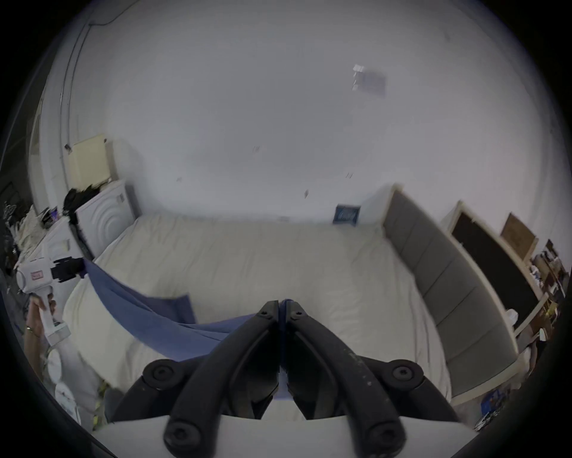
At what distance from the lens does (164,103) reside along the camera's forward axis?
78.5 centimetres

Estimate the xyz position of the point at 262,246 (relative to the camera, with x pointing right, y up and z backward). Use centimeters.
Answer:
(-13.1, -9.6, -92.8)

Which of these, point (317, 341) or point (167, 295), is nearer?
point (317, 341)

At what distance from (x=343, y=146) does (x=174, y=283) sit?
1.197m

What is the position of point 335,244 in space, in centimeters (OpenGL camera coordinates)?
(29.6, -9.0, -97.8)

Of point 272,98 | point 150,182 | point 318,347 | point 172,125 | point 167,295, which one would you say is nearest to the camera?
point 318,347

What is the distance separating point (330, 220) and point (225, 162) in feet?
2.771

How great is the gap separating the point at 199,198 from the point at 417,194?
1.690 meters

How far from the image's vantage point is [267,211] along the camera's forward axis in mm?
1203

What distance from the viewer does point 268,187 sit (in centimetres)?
111.0

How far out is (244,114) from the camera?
34.13 inches

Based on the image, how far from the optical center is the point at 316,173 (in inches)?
41.07

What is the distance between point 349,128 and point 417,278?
2.997 feet

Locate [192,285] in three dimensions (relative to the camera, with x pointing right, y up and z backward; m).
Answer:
(-0.414, -0.248, -0.651)

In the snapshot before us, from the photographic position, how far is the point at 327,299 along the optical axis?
0.646 m

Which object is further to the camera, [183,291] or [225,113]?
[225,113]

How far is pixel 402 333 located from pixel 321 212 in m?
0.903

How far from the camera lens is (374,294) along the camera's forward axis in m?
0.654

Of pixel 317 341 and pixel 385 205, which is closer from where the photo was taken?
pixel 317 341

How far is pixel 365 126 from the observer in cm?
85.1

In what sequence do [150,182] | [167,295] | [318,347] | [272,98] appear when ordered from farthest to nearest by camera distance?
[150,182]
[272,98]
[167,295]
[318,347]

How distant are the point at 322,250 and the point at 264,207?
20.37 inches

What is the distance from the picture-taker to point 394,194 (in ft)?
3.159
